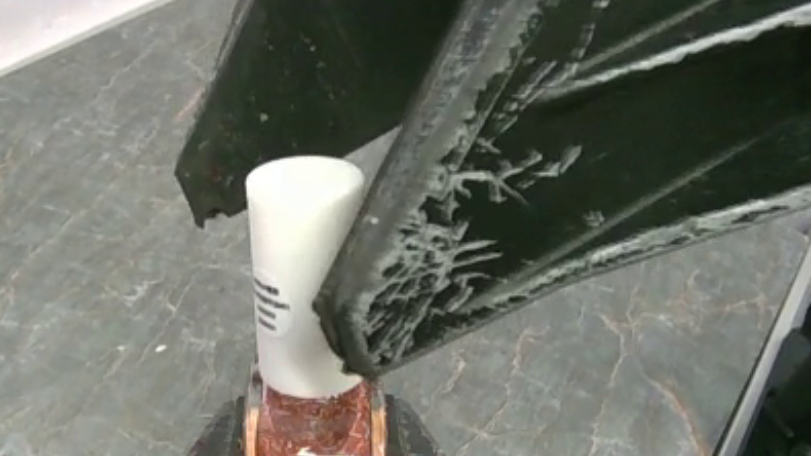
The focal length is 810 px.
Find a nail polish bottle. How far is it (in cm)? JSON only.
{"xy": [313, 440], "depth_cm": 10.9}
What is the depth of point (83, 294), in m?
0.592
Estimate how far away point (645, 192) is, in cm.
10.0
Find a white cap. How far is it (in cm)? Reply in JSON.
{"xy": [304, 198], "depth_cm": 9.8}
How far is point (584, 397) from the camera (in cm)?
58.5
